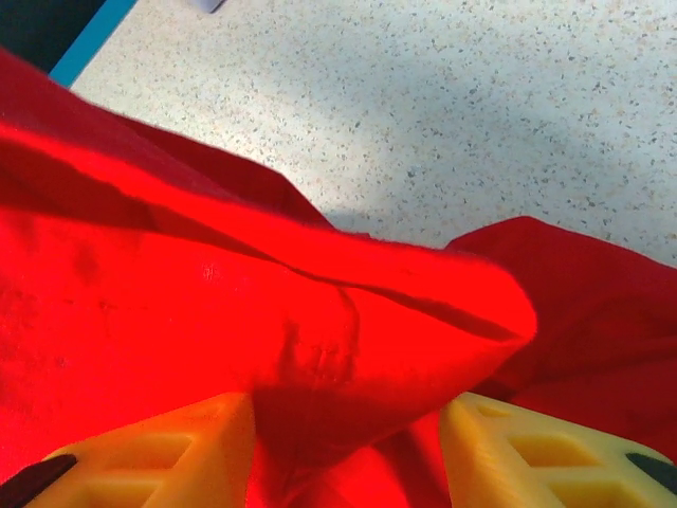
**Ranking the spot at pixel (x=434, y=55) and the spot at pixel (x=168, y=110) by distance from the camera, which comes out farther?
1: the spot at pixel (x=168, y=110)
2: the spot at pixel (x=434, y=55)**
1: the spot at pixel (x=168, y=110)

**Ranking the spot at pixel (x=238, y=101) and the spot at pixel (x=404, y=370) by distance from the camera, which comes out farther?
1: the spot at pixel (x=238, y=101)
2: the spot at pixel (x=404, y=370)**
1: the spot at pixel (x=238, y=101)

**Ranking the spot at pixel (x=388, y=385) and the spot at pixel (x=547, y=228) by distance from the camera, which comes out farther?
1: the spot at pixel (x=388, y=385)
2: the spot at pixel (x=547, y=228)**
2: the spot at pixel (x=547, y=228)

**I want to know how far the spot at pixel (x=536, y=266) is from the camera.
1: 20.6 centimeters
2: 36.8 centimeters
3: 11.5 centimeters
4: 65.9 centimeters**
1: 20.6 centimeters

